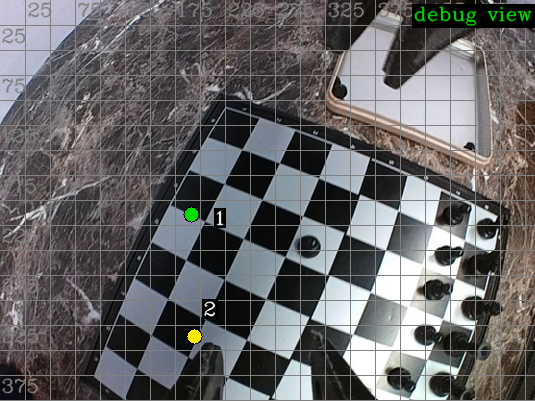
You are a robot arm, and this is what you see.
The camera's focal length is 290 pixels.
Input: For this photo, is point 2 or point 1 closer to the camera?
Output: Point 2.
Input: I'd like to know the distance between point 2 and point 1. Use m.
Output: 0.089 m.
